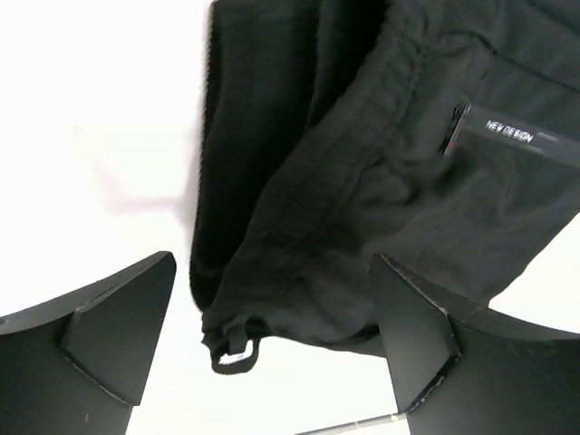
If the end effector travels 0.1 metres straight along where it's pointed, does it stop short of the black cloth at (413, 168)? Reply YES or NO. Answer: NO.
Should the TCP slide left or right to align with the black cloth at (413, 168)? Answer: Right.
